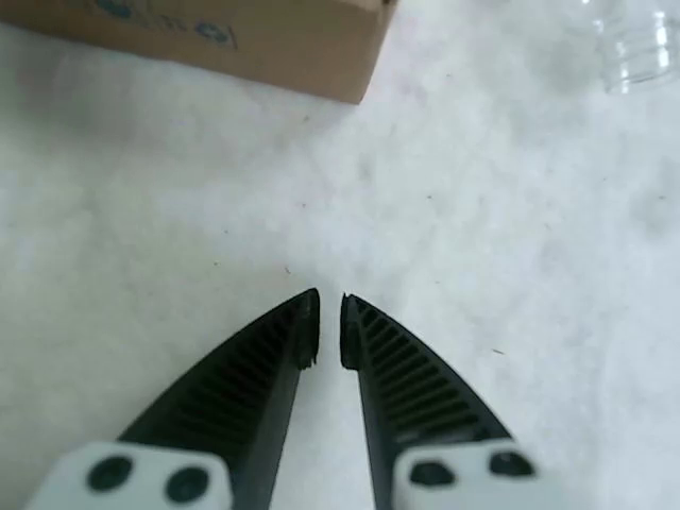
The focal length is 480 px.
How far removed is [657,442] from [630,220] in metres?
0.08

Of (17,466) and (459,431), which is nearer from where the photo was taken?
(459,431)

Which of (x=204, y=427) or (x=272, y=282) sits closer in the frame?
(x=204, y=427)

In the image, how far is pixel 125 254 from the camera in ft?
0.53

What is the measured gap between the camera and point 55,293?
159 mm

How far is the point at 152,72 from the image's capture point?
0.545 ft

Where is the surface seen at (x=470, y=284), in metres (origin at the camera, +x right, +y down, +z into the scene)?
(0.041, 0.010, 0.165)

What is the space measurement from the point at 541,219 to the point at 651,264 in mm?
42

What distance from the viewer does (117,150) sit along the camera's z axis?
164 millimetres

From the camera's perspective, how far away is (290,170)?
0.545 feet

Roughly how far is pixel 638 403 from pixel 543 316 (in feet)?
0.14

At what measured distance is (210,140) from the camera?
0.543 feet

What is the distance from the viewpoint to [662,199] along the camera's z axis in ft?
0.56

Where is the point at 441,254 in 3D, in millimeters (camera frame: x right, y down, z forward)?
(32, 0, 166)

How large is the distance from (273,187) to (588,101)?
117 mm

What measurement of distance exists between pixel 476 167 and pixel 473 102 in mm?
24

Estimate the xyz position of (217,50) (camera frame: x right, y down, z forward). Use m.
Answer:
(-0.042, -0.064, 0.150)

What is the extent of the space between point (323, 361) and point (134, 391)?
6.2cm

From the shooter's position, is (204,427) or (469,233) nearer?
(204,427)

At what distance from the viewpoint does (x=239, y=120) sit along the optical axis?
167mm

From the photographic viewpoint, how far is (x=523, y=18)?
6.86 inches
